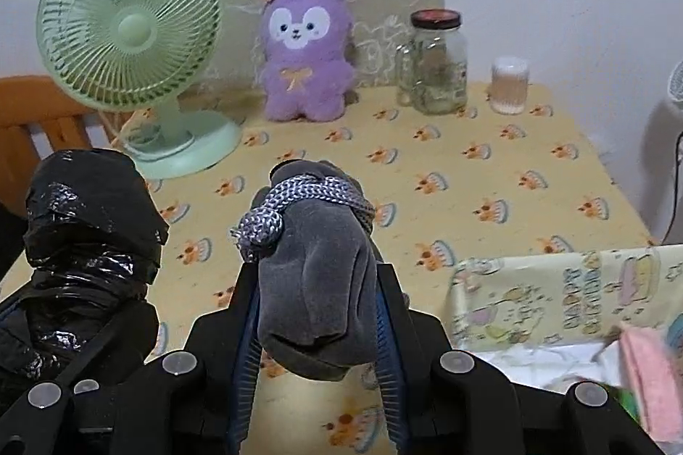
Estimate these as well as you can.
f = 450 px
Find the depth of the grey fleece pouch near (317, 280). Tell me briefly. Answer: I'd estimate 10 cm.
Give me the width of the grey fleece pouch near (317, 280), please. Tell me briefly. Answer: I'd estimate 3 cm.
